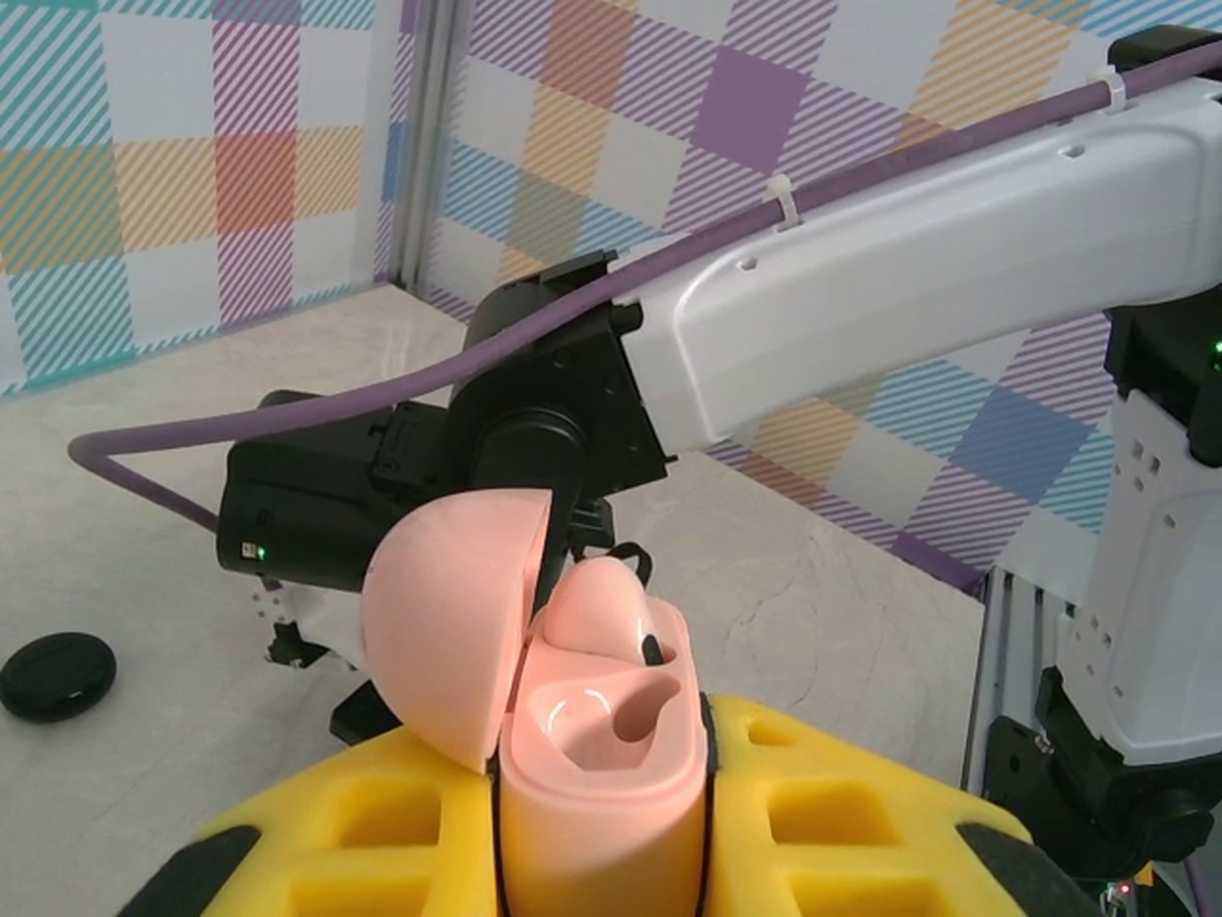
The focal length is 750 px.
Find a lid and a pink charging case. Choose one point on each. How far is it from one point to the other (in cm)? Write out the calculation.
Lid: pixel (443, 621), depth ~ 7.9 cm
Pink charging case: pixel (592, 803), depth ~ 6.7 cm
Difference across the image ~ 2.1 cm
Depth difference = 7.9 - 6.7 = 1.2 cm
Straight-line distance = sqrt(difference across the image**2 + depth difference**2) = sqrt(2.1**2 + 1.2**2) = 2.4 cm
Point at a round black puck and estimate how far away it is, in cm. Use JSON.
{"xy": [54, 673], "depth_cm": 37.6}
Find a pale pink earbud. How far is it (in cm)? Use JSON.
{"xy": [604, 608], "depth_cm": 9.0}
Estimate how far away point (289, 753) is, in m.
0.395
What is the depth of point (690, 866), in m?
0.071
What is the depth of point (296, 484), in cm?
26.0
